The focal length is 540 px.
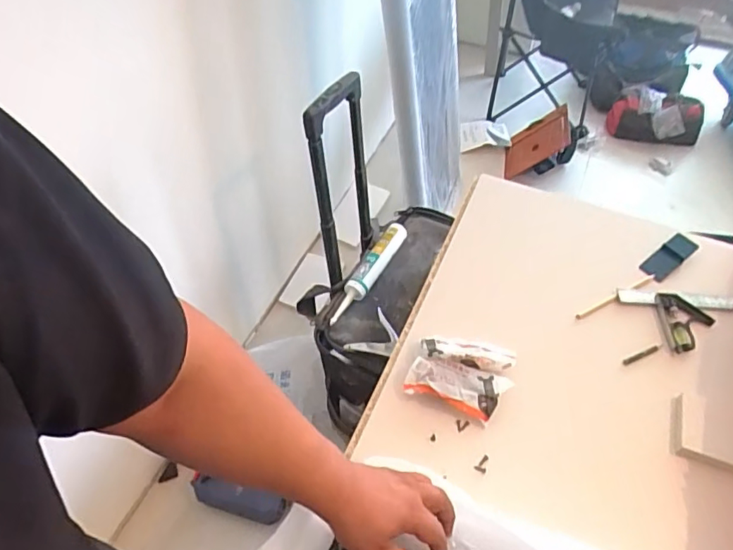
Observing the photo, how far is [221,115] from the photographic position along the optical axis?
1.183 m

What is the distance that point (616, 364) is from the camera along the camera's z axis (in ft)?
2.566

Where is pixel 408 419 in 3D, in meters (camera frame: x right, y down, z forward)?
(0.055, 0.189, 0.706)

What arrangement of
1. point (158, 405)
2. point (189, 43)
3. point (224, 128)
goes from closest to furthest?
point (158, 405) → point (189, 43) → point (224, 128)

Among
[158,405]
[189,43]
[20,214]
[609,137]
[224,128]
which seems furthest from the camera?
[609,137]

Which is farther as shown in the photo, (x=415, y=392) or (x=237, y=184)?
(x=237, y=184)

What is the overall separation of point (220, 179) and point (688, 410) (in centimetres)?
110.0

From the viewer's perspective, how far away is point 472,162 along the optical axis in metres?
2.398

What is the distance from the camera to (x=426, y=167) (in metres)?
1.628

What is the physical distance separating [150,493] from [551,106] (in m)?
2.326

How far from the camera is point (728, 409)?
72.6cm

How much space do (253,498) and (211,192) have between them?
754mm

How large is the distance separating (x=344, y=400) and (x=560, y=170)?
1866 mm

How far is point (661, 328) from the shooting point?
825 millimetres

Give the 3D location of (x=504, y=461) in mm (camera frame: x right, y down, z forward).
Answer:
(173, 234, 678)

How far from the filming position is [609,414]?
0.724 m

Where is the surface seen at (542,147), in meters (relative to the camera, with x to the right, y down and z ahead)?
(0.753, -0.548, 2.318)

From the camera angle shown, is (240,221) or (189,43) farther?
(240,221)

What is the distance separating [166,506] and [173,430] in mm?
1125

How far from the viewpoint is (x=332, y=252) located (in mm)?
1256

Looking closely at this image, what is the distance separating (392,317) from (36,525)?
107.6cm

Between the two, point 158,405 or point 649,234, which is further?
point 649,234

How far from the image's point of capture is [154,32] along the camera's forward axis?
876mm
